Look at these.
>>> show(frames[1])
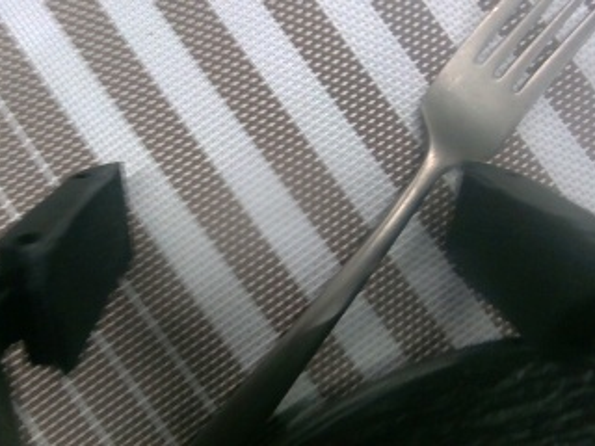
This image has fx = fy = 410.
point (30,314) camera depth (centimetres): 6
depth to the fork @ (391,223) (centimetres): 10
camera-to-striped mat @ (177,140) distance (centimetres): 9
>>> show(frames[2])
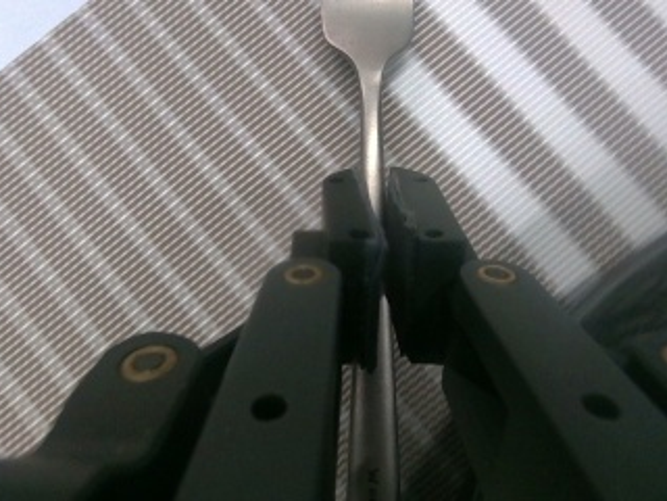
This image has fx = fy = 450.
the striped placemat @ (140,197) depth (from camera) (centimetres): 11
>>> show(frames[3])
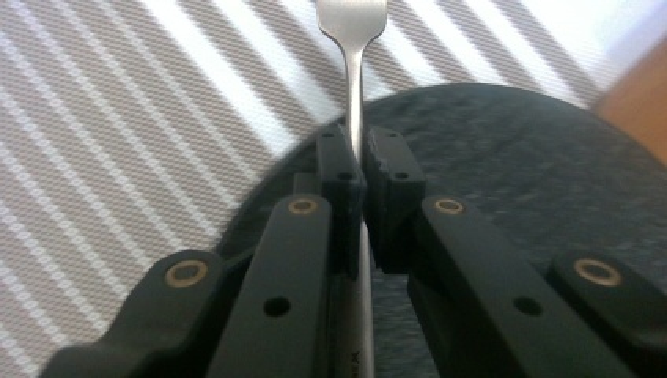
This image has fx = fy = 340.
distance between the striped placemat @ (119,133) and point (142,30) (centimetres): 4
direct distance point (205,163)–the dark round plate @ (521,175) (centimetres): 12
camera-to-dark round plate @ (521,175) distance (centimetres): 13
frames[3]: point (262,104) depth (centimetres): 14
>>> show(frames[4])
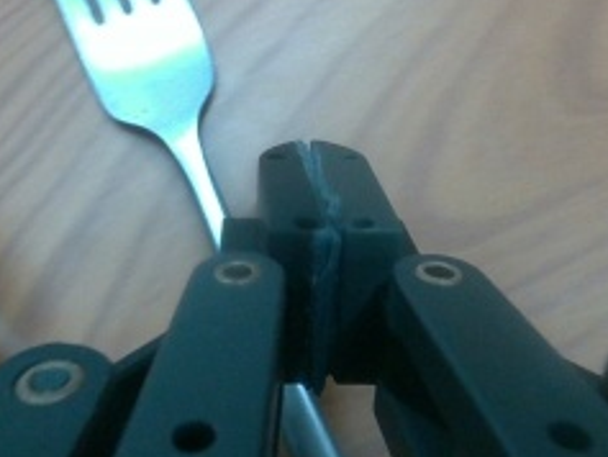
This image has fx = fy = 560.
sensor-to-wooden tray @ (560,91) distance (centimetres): 12
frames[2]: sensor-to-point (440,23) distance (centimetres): 11
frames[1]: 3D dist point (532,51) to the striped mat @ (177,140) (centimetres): 9
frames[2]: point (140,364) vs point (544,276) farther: point (544,276)
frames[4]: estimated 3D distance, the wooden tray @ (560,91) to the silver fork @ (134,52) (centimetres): 9
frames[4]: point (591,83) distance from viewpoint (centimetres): 13
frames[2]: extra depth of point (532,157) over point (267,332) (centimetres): 5
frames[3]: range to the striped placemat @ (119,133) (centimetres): 13
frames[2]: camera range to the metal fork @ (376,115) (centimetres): 11
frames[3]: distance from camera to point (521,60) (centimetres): 15
